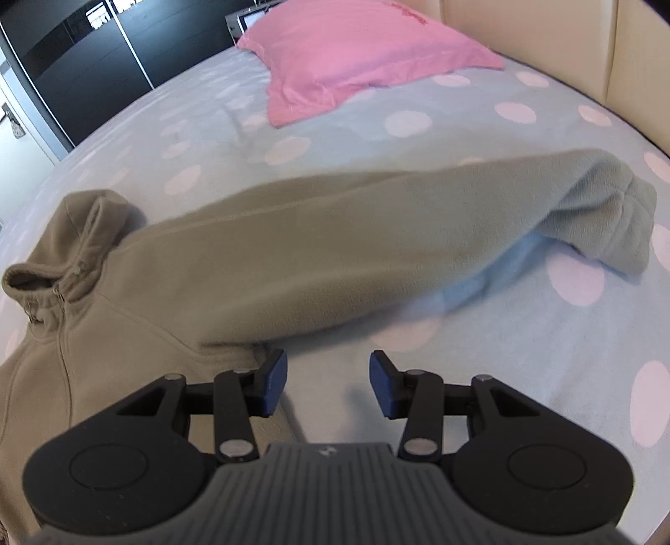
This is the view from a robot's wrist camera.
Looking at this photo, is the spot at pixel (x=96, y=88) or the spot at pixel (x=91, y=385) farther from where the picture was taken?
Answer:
The spot at pixel (x=96, y=88).
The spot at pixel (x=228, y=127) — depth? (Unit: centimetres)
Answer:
53.4 centimeters.
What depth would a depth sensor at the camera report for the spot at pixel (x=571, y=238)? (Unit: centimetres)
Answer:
22.6 centimeters.
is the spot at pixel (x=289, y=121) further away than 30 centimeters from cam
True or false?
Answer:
True.
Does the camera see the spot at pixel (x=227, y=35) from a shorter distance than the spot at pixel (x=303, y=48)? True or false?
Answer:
False.
